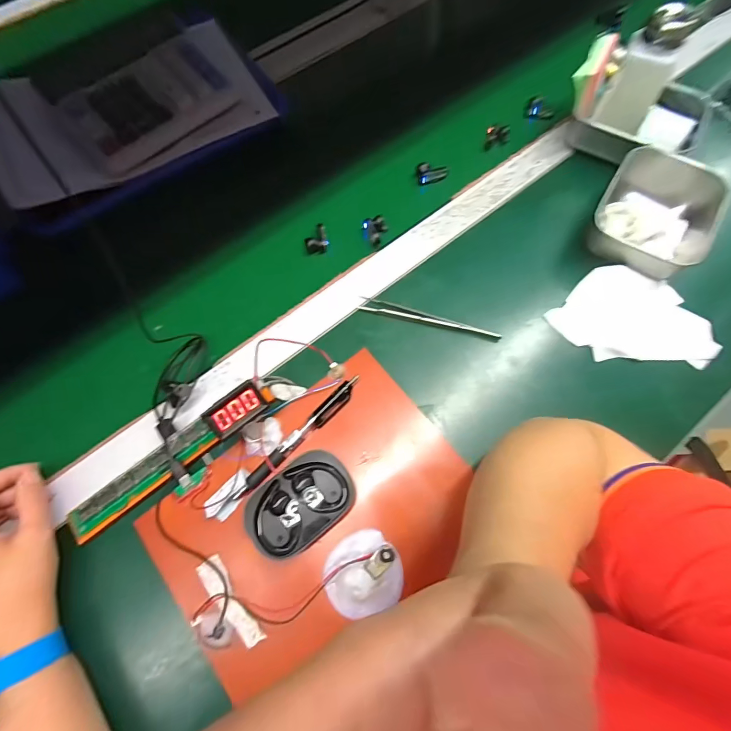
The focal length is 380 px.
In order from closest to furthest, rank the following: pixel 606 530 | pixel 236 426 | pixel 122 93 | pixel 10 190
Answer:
pixel 606 530, pixel 236 426, pixel 10 190, pixel 122 93

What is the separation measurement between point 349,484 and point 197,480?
13.7 centimetres

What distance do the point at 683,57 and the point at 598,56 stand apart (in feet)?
0.82

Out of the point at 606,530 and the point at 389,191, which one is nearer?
the point at 606,530

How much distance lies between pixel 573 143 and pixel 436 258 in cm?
22.7

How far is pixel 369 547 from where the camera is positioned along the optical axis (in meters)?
0.31

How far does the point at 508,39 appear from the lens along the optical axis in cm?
74.7

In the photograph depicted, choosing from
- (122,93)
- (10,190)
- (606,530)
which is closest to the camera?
(606,530)

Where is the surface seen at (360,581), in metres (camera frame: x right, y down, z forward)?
(-0.004, 0.167, 0.297)

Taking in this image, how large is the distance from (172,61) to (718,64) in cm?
72.9

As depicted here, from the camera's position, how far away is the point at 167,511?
1.088ft

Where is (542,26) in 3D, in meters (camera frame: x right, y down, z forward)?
(0.326, -0.626, 0.709)

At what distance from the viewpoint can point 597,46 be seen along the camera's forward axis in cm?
40.8

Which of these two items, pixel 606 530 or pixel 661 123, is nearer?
pixel 606 530

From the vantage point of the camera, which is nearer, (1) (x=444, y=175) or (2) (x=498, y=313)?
(2) (x=498, y=313)

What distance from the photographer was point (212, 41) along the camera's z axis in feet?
1.53

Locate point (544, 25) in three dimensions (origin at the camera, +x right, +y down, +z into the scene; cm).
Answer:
(32.9, -62.5, 70.6)

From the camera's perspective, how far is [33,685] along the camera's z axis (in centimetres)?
27.2

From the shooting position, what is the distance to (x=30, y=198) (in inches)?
15.44

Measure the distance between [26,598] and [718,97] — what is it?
0.88m

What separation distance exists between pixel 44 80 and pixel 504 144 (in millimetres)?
534

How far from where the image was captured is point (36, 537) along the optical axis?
30.5cm

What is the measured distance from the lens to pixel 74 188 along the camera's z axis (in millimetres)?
405
